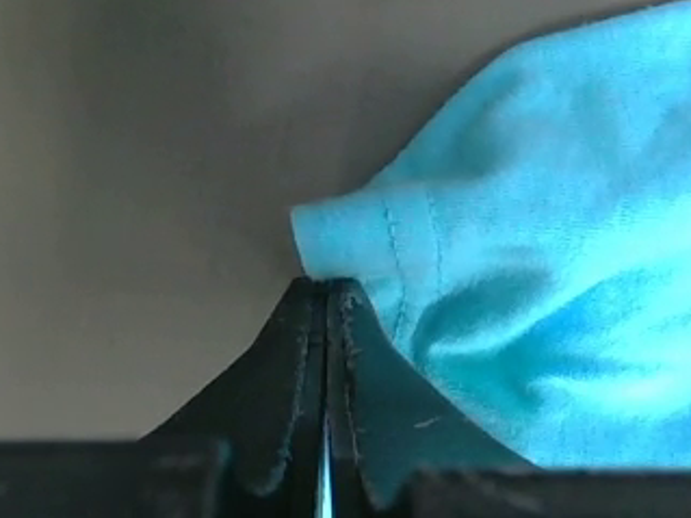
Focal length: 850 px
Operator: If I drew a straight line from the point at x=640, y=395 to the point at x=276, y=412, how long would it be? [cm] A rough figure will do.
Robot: roughly 9 centimeters
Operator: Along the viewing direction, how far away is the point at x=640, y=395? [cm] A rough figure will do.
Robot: About 15 centimeters.
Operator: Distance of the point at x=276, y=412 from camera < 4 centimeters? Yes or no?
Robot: No
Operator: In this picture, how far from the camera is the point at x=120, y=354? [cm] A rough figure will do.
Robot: 16 centimeters, roughly.
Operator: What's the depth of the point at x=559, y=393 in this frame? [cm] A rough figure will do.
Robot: That's 15 centimeters.
